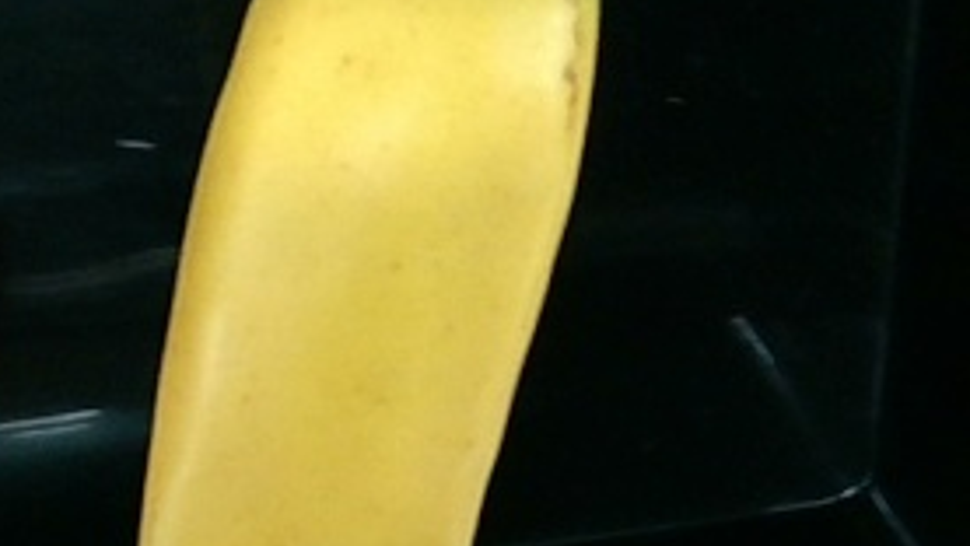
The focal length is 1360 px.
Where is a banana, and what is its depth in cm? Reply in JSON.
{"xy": [358, 463], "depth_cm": 12.7}
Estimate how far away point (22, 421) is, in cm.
29.9
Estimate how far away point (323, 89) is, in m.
0.121
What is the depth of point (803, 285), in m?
0.311
